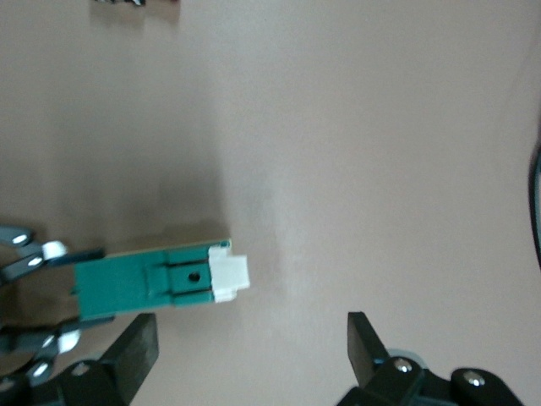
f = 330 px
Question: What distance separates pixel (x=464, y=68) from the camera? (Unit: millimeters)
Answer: It's roughly 330 mm from the lens.

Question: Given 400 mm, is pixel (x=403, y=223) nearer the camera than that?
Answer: yep

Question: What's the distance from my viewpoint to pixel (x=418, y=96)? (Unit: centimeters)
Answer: Depth: 32.2 cm.

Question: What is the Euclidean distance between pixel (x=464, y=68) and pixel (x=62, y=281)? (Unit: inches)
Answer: Approximately 16.8 in.

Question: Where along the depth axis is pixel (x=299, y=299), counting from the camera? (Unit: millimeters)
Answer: 297 mm from the camera.

